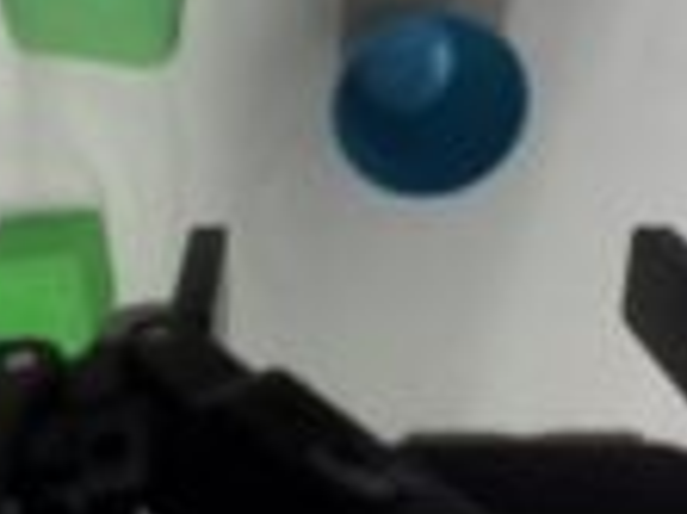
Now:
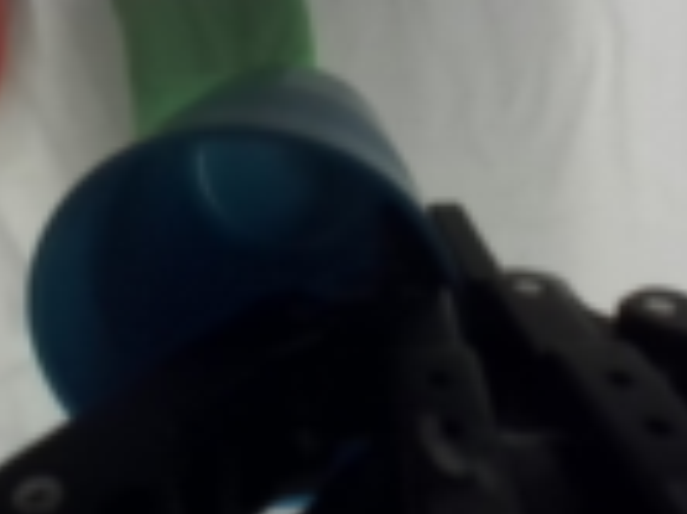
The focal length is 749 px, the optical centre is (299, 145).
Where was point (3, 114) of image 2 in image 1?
out of view
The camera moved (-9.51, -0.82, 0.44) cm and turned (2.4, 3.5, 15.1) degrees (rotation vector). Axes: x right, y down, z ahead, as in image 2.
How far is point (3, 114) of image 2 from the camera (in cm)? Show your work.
In image 1: out of view, so can't triangulate
Depth ≈ 34.6 cm
